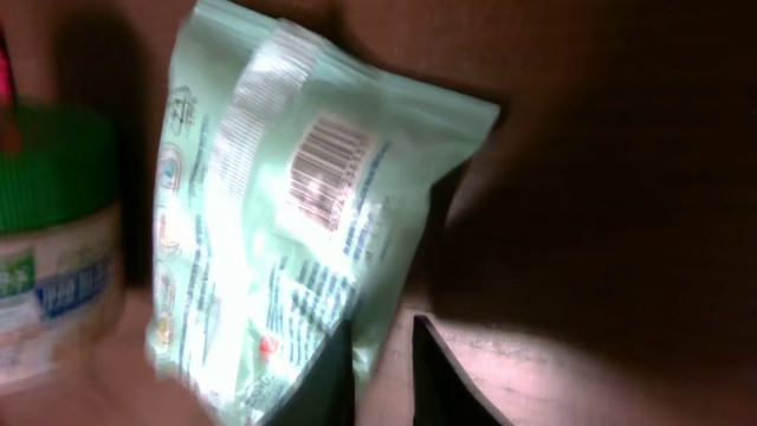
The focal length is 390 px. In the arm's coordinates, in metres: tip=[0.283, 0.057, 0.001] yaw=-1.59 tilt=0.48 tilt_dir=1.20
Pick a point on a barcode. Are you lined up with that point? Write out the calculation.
Barcode: at (329, 155)
Going straight down, the gripper lands at: (380, 344)
Offset right in the image ≈ -0.008 m
Offset up in the image ≈ 0.048 m
Image right, in the arm's axes = (cos(yaw), sin(yaw)) = (cos(-1.59), sin(-1.59)) = (-0.019, -1.000)
Image up, in the arm's axes = (-sin(yaw), cos(yaw)) = (1.000, -0.019)
Move = offset right × image right + offset up × image up = -0.008 × (-0.019, -1.000) + 0.048 × (1.000, -0.019) = (0.048, 0.007) m
Target = tip + move = (0.283, 0.057) + (0.048, 0.007) = (0.331, 0.064) m
Length of the move = √(0.048² + 0.007²) = 0.049 m
Lined up (within 0.02 m)? 0.049 ≥ 0.02, so no
